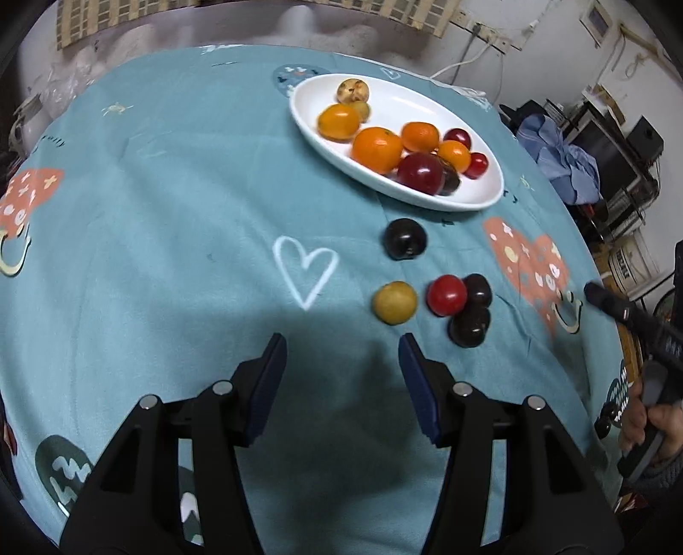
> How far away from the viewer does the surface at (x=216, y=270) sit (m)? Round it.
about 0.15 m
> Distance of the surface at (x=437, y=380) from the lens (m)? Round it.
about 0.08 m
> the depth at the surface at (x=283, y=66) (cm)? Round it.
about 30 cm
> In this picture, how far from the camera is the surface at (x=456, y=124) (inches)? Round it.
about 12 in
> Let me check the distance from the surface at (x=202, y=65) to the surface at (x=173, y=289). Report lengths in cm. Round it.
about 39 cm
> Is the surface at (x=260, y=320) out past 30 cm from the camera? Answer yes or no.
no
